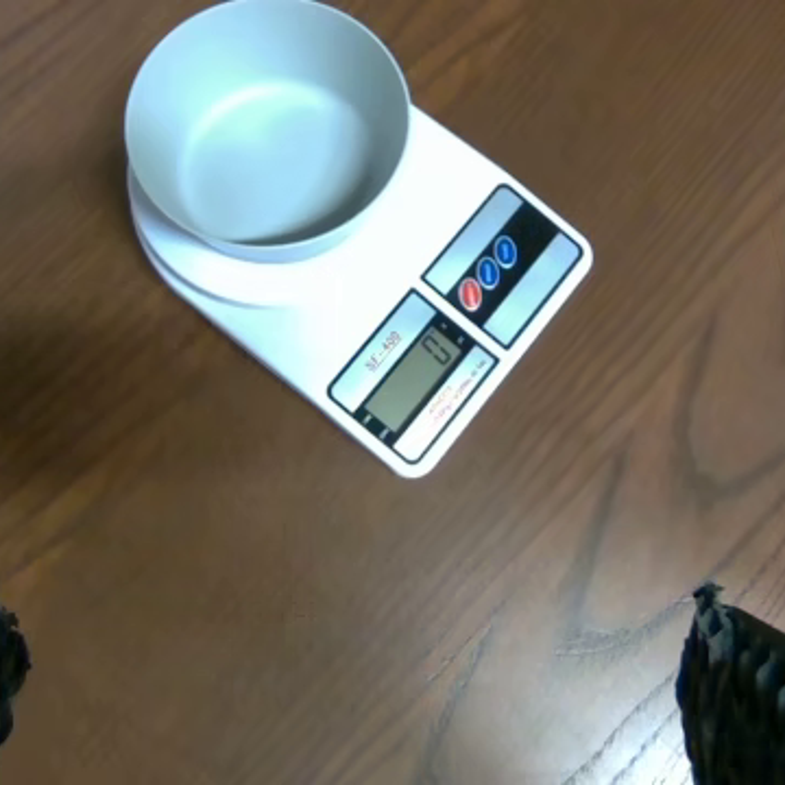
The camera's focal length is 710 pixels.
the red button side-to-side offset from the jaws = Right 5.6 cm.
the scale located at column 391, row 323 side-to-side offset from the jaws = Right 1.7 cm.
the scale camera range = 34.2 cm.
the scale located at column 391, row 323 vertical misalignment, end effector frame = Down 4.9 cm.
